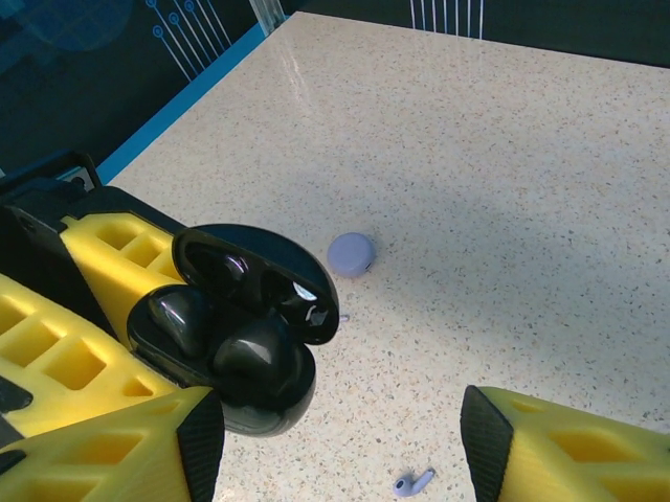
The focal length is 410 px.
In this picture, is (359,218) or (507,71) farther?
(507,71)

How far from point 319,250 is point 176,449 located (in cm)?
38.9

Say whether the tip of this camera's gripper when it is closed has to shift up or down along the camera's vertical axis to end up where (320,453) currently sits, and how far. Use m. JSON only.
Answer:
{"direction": "down", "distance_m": 0.132}

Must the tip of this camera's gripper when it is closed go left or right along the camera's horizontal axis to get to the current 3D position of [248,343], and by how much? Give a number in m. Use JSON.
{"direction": "left", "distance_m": 0.020}

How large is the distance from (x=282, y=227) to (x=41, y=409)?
0.408 metres

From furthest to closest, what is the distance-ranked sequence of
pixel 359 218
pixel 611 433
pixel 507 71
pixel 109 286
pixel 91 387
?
pixel 507 71
pixel 359 218
pixel 109 286
pixel 91 387
pixel 611 433

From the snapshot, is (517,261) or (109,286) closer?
(109,286)

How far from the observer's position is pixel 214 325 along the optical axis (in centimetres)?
9.9

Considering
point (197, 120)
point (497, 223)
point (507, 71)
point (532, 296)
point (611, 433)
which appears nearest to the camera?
point (611, 433)

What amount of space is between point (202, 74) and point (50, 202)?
0.723 metres

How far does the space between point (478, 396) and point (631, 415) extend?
30.0 cm

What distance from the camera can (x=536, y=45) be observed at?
21.13 inches

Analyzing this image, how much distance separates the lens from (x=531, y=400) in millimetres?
79

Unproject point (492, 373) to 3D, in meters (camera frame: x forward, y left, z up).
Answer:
(0.340, -0.130, -0.099)

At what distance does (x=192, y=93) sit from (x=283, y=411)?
0.755 metres

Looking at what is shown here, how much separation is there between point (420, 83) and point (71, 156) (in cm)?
50.3

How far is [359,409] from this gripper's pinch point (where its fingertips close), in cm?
27.9

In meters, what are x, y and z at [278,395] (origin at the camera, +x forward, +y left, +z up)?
(0.093, 0.013, -0.032)

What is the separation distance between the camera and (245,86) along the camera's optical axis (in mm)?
676

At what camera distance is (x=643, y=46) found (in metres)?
0.464

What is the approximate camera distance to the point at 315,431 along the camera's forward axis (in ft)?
1.160

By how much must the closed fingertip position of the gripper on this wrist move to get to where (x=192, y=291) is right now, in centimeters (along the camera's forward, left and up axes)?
(0.6, 3.6, 2.6)

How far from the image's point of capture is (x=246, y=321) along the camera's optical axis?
4.06 inches

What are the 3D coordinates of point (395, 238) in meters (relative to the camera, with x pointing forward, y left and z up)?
(0.437, -0.062, 0.017)

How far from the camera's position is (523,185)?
428mm

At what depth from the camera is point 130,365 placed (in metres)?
0.096

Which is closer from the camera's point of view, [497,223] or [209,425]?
[209,425]
